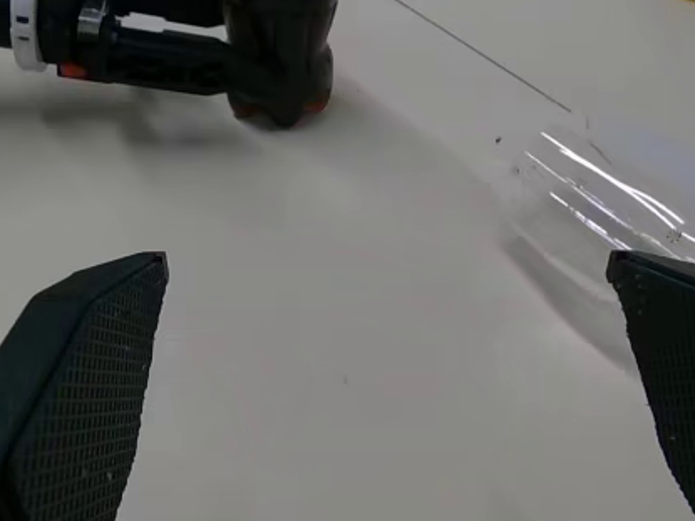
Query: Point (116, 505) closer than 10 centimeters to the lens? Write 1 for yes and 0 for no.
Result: 1
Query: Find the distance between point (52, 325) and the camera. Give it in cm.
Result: It's 7.2 centimeters away.
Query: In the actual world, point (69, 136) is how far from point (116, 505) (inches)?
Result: Roughly 10.9 inches in a straight line.
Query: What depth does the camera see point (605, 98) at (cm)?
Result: The depth is 40.9 centimeters.
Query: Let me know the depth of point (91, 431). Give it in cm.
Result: It's about 7.2 centimeters away.
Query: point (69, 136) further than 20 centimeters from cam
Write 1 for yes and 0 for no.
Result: 1
